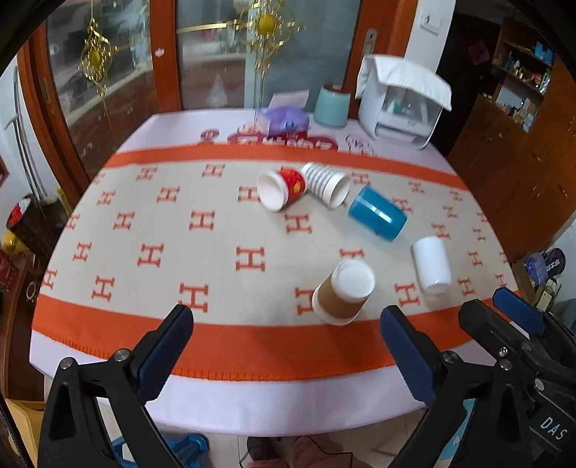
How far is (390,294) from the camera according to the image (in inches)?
13.33

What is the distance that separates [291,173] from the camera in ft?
1.329

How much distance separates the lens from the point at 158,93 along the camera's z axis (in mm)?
615

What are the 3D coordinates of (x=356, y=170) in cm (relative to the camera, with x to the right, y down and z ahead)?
(17.0, -15.8, 53.9)

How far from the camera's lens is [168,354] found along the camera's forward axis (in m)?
0.078

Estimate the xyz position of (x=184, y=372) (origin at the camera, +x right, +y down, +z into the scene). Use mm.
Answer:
(-133, 176, 232)

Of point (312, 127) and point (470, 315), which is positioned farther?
point (312, 127)

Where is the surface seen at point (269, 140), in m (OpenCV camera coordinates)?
(-0.048, -0.251, 0.580)

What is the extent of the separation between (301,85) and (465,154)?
1.952 metres

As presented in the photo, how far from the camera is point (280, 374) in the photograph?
0.250 meters

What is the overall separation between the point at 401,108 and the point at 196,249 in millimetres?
694

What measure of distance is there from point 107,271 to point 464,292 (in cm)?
67.3

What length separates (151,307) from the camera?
0.279 meters

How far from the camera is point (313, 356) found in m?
0.270

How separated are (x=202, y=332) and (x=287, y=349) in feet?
0.379

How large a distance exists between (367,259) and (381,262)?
2.6cm

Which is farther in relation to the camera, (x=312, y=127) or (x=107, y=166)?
(x=312, y=127)

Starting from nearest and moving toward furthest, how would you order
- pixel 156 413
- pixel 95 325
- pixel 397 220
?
pixel 156 413
pixel 95 325
pixel 397 220

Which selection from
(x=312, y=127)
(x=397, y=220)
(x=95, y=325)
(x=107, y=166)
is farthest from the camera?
(x=312, y=127)

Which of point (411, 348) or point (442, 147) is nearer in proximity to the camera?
point (411, 348)

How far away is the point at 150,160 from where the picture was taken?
0.490 metres

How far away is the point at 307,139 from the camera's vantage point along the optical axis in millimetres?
608

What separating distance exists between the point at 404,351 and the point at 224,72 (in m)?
0.863
